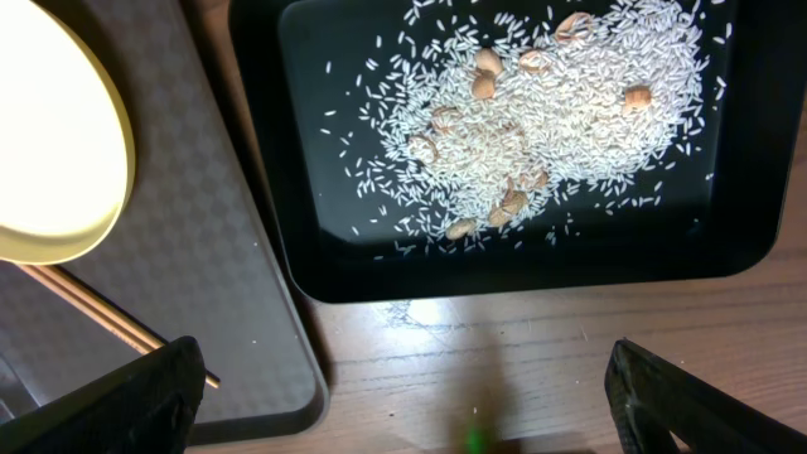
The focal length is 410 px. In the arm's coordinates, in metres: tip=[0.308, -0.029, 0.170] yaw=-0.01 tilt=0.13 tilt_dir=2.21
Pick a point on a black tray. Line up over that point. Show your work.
Black tray: pixel (704, 235)
Going straight down, the gripper lands at: (423, 190)
Gap right in the image ≈ 0.175 m
Gap up in the image ≈ -0.023 m
Image right, in the arm's axes = (cos(yaw), sin(yaw)) = (cos(-0.01), sin(-0.01)) = (1.000, -0.010)
Image up, in the arm's axes = (-sin(yaw), cos(yaw)) = (0.010, 1.000)
Move = gap right × image right + gap up × image up = 0.175 × (1.000, -0.010) + (-0.023) × (0.010, 1.000) = (0.175, -0.025) m
New position = tip + move = (0.308, -0.029) + (0.175, -0.025) = (0.483, -0.054) m
Length of the move = √(0.175² + (-0.025)²) = 0.177 m
Lined up before the move (within 0.02 m)? 0.177 ≥ 0.02, so no
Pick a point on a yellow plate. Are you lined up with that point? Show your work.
Yellow plate: pixel (66, 128)
Going straight down, the gripper lands at: (423, 190)
Gap right in the image ≈ -0.242 m
Gap up in the image ≈ 0.039 m
Image right, in the arm's axes = (cos(yaw), sin(yaw)) = (cos(-0.01), sin(-0.01)) = (1.000, -0.010)
Image up, in the arm's axes = (-sin(yaw), cos(yaw)) = (0.010, 1.000)
Move = gap right × image right + gap up × image up = -0.242 × (1.000, -0.010) + 0.039 × (0.010, 1.000) = (-0.242, 0.041) m
New position = tip + move = (0.308, -0.029) + (-0.242, 0.041) = (0.066, 0.012) m
Length of the move = √((-0.242)² + 0.041²) = 0.245 m
Lined up (within 0.02 m)? 0.245 ≥ 0.02, so no
